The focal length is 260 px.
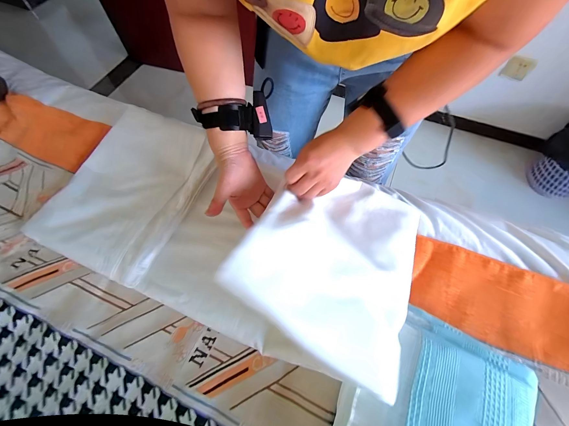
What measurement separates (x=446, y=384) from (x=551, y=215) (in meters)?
1.338

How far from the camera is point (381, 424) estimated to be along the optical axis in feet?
0.939

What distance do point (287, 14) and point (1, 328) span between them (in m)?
0.567

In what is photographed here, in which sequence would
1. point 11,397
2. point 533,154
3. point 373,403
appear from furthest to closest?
point 533,154 → point 11,397 → point 373,403

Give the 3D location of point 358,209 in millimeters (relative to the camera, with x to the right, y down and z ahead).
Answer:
(119, -6, 411)

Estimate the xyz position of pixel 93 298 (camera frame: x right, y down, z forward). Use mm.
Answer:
(-306, 137, 409)

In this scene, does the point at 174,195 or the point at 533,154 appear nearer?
the point at 174,195

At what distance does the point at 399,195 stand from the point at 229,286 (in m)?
0.376

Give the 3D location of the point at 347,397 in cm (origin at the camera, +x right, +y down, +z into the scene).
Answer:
(7.7, 22.4, 31.0)

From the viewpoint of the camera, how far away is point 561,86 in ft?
3.558

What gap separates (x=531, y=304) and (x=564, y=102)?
4.056 feet

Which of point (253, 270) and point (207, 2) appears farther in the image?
point (207, 2)

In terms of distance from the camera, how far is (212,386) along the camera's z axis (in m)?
0.347

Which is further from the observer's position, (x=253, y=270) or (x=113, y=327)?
(x=113, y=327)

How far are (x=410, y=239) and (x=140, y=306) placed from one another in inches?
16.97

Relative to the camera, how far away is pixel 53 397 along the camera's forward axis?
1.112ft

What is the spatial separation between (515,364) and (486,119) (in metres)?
1.316

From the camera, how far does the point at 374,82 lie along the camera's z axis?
47.9cm

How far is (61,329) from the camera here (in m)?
0.377

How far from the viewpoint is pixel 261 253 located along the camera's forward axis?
0.273 metres

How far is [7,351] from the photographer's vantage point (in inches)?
14.48

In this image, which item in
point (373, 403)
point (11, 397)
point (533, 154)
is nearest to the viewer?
point (373, 403)

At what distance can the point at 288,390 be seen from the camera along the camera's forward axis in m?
0.343
